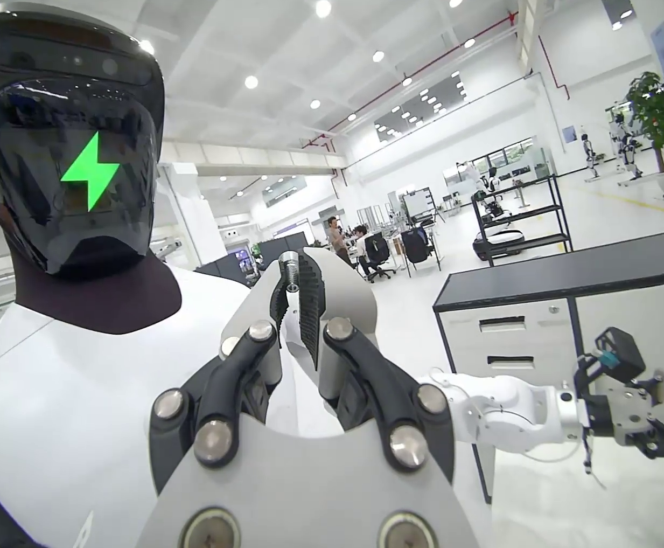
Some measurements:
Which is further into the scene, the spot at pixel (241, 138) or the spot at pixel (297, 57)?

spot at pixel (241, 138)

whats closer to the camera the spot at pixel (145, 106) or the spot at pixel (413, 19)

spot at pixel (145, 106)

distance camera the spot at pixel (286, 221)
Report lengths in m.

6.78

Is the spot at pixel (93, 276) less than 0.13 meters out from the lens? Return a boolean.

False

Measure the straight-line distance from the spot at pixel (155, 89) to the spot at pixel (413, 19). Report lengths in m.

6.41

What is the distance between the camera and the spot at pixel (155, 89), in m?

0.21

